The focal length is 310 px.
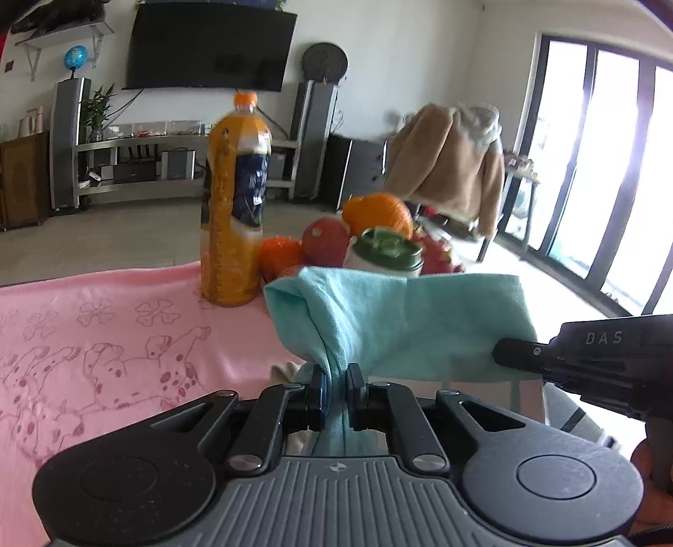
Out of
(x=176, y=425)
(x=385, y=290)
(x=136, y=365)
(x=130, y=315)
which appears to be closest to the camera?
(x=176, y=425)

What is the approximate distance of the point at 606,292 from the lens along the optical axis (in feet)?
6.289

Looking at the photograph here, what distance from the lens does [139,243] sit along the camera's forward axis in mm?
1384

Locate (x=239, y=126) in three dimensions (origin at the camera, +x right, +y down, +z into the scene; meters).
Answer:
(-0.117, -0.204, 0.321)

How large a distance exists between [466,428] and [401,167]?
1566 mm

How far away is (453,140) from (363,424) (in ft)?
5.332

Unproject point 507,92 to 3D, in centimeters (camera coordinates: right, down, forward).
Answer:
(154.5, -187.8, 209.4)

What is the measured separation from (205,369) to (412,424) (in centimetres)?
30.9

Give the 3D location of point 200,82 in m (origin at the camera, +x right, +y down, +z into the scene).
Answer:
(-0.959, -1.511, 1.658)

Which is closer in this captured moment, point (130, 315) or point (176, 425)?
point (176, 425)

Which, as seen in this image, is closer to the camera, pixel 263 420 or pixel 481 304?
pixel 263 420

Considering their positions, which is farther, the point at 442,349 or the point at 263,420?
the point at 442,349

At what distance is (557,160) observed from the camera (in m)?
2.019

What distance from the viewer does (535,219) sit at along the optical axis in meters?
2.345

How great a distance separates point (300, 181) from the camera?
2.279 m

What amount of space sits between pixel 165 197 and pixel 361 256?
2213 mm

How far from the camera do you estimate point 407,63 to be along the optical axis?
218.6 centimetres

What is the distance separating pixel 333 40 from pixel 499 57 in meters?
1.596

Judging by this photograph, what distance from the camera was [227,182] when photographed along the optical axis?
34.9 cm

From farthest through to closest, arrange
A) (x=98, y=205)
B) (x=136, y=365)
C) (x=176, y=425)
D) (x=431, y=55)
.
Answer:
(x=431, y=55), (x=98, y=205), (x=136, y=365), (x=176, y=425)

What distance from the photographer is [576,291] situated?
2.043 metres

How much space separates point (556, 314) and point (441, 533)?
2086 millimetres

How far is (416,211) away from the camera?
6.324 feet
